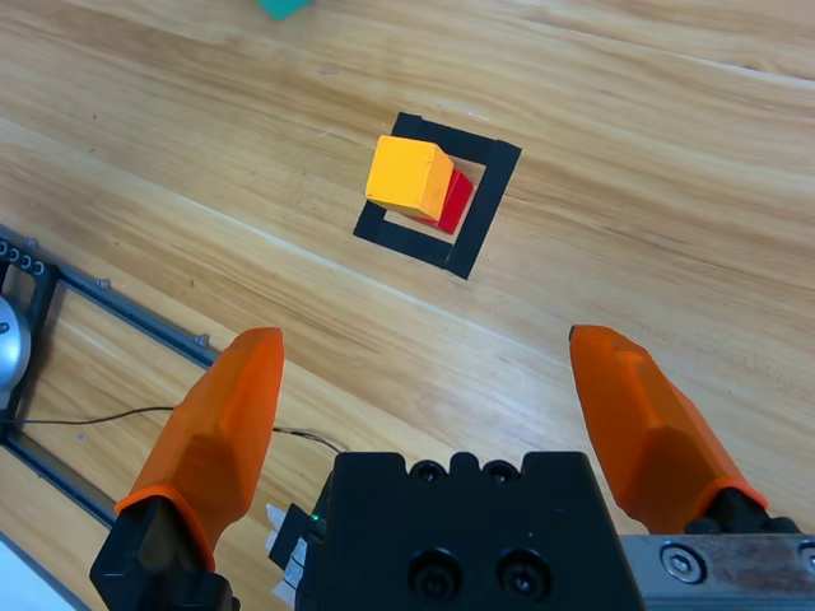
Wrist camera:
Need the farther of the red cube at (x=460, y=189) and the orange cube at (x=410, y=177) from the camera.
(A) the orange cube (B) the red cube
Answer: B
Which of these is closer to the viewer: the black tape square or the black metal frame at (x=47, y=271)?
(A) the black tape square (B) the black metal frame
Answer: A
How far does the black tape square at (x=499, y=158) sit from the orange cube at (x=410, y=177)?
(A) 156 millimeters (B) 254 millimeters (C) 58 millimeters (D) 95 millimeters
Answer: D
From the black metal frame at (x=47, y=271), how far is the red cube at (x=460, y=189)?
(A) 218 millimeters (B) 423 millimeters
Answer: B
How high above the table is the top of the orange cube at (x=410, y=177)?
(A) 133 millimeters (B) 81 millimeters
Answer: B
